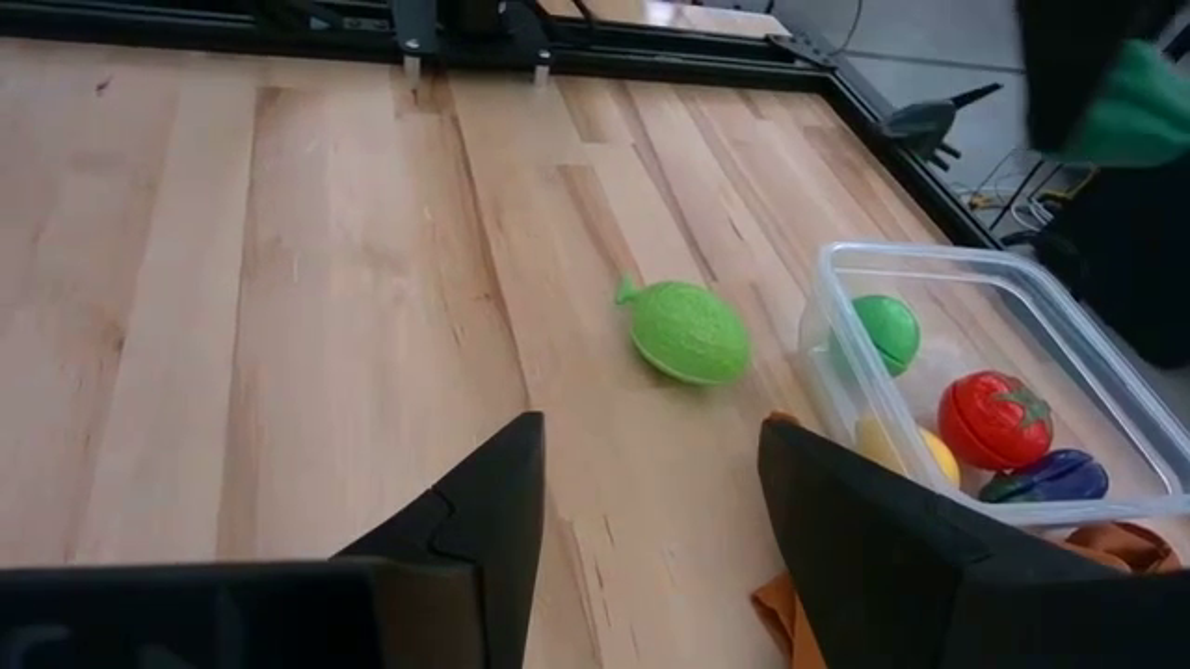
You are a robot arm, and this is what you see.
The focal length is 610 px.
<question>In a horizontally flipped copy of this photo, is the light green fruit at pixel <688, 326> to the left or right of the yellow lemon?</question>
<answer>right</answer>
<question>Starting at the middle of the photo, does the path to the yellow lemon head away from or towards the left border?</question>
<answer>away from</answer>
